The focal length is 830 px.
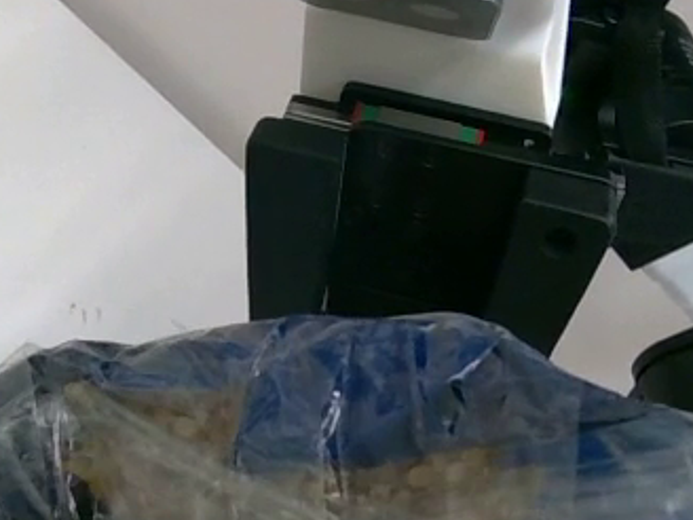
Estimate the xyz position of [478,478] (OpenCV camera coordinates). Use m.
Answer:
(0.014, 0.022, 0.084)

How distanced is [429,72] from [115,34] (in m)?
0.787

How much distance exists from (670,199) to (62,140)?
0.621m

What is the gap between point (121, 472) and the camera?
0.081m

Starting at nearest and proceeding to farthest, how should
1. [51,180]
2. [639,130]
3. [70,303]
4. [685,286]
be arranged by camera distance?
[639,130], [685,286], [70,303], [51,180]

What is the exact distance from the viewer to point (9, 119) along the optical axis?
2.420ft

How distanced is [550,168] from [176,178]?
687mm

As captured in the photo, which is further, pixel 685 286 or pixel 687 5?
pixel 687 5

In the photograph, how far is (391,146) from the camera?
0.185m

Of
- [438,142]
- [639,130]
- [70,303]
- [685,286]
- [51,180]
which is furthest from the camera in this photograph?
[51,180]

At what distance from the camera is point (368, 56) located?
7.39 inches

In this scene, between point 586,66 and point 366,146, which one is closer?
point 366,146

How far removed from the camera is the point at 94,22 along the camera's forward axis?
0.899m

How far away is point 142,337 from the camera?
69.5 centimetres

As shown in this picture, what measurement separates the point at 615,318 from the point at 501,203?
2.437 ft

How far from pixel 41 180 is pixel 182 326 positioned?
0.175 meters

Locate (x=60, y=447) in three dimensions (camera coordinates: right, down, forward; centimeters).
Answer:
(-2.9, 1.9, 8.2)

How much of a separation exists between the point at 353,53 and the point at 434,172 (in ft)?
0.105

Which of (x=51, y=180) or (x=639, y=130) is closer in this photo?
(x=639, y=130)

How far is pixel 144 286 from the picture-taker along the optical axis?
0.727 meters

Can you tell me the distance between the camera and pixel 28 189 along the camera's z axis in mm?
707

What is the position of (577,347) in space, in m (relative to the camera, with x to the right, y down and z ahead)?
(0.256, 0.098, 0.917)

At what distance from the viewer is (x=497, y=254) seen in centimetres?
19.2
